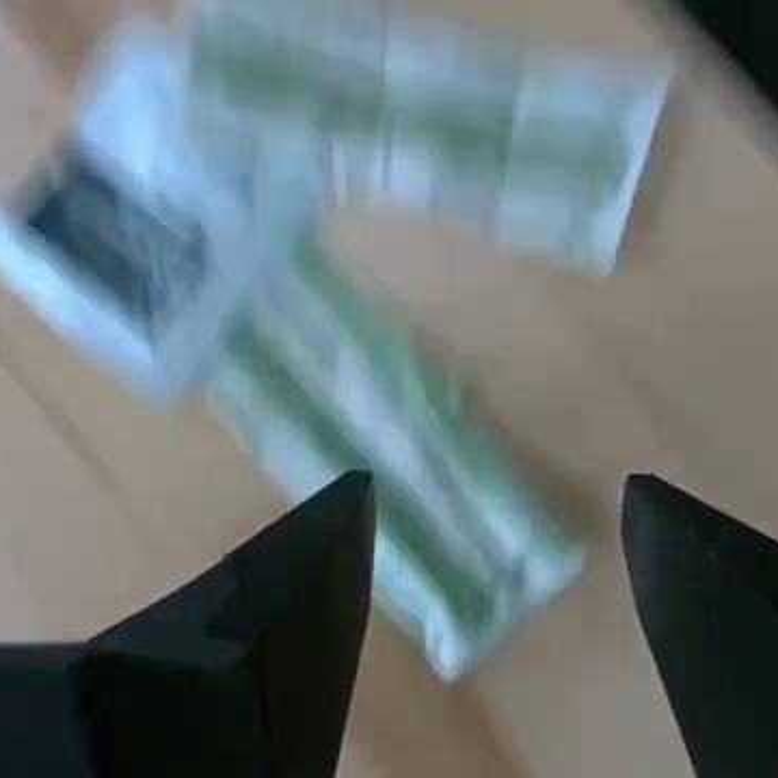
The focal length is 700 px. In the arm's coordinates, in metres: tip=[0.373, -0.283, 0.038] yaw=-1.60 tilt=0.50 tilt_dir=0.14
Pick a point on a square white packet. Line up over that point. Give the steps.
Square white packet: at (109, 217)
Spot straight below the gripper: (512, 513)
Error right in the image ≈ -0.080 m
Error up in the image ≈ 0.059 m
Image right, in the arm's axes = (cos(yaw), sin(yaw)) = (cos(-1.60), sin(-1.60)) = (-0.029, -1.000)
Image up, in the arm's axes = (-sin(yaw), cos(yaw)) = (1.000, -0.029)
Move = error right × image right + error up × image up = -0.080 × (-0.029, -1.000) + 0.059 × (1.000, -0.029) = (0.061, 0.078) m
New position = tip + move = (0.373, -0.283) + (0.061, 0.078) = (0.434, -0.205) m
Length of the move = √(0.061² + 0.078²) = 0.099 m
Lined up to begin with (within 0.02 m)? 0.099 ≥ 0.02, so no
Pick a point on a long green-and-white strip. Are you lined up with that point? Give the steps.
Long green-and-white strip: at (403, 508)
Spot straight below the gripper: (512, 513)
Error right in the image ≈ -0.021 m
Error up in the image ≈ 0.001 m
Image right, in the arm's axes = (cos(yaw), sin(yaw)) = (cos(-1.60), sin(-1.60)) = (-0.029, -1.000)
Image up, in the arm's axes = (-sin(yaw), cos(yaw)) = (1.000, -0.029)
Move = error right × image right + error up × image up = -0.021 × (-0.029, -1.000) + 0.001 × (1.000, -0.029) = (0.002, 0.021) m
New position = tip + move = (0.373, -0.283) + (0.002, 0.021) = (0.375, -0.262) m
Length of the move = √(0.002² + 0.021²) = 0.021 m
Lined up (within 0.02 m)? 0.021 ≥ 0.02, so no
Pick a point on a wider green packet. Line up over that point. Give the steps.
Wider green packet: at (433, 109)
Spot straight below the gripper: (512, 513)
Error right in the image ≈ -0.014 m
Error up in the image ≈ 0.079 m
Image right, in the arm's axes = (cos(yaw), sin(yaw)) = (cos(-1.60), sin(-1.60)) = (-0.029, -1.000)
Image up, in the arm's axes = (-sin(yaw), cos(yaw)) = (1.000, -0.029)
Move = error right × image right + error up × image up = -0.014 × (-0.029, -1.000) + 0.079 × (1.000, -0.029) = (0.079, 0.012) m
New position = tip + move = (0.373, -0.283) + (0.079, 0.012) = (0.452, -0.271) m
Length of the move = √(0.079² + 0.012²) = 0.080 m
Lined up to begin with (within 0.02 m)? 0.080 ≥ 0.02, so no
